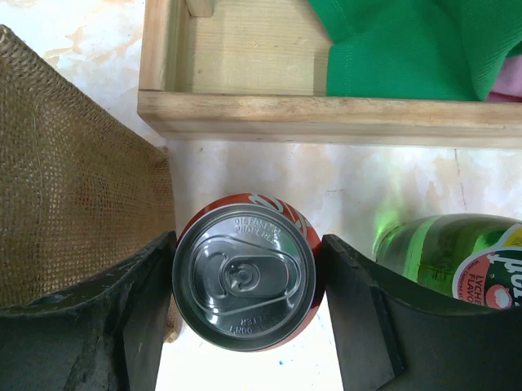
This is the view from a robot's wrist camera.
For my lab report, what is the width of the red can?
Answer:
Roughly 5.6 centimeters.
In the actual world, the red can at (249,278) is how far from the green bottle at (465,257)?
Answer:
Roughly 9.3 centimeters.
